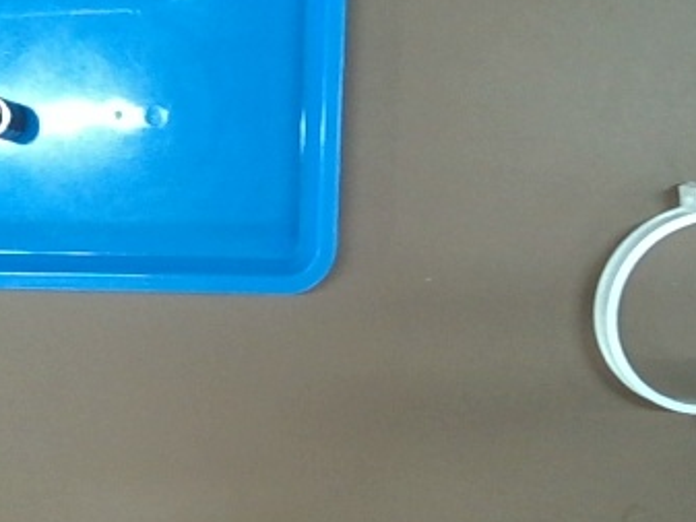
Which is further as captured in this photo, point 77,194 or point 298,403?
point 298,403

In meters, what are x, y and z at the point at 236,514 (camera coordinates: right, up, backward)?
(-0.092, -0.211, -0.647)

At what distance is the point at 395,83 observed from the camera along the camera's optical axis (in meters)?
0.628

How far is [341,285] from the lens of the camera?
2.095ft

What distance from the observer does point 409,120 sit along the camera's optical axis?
0.632 metres

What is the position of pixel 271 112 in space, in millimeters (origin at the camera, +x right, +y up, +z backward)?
(-59, 113, -616)

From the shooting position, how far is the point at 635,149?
658 millimetres

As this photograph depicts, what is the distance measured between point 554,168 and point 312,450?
0.293 m

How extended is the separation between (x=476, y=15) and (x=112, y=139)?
0.290 meters

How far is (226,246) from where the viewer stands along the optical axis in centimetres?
62.2

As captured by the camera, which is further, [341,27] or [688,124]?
[688,124]

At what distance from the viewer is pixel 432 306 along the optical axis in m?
0.651

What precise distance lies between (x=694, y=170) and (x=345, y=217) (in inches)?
10.74

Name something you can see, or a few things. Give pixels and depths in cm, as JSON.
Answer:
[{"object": "blue tray", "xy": [124, 215], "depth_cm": 60.8}]

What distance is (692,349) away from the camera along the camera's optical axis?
0.684 m

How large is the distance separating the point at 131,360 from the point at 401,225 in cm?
23.9

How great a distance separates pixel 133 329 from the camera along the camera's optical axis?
0.619 m
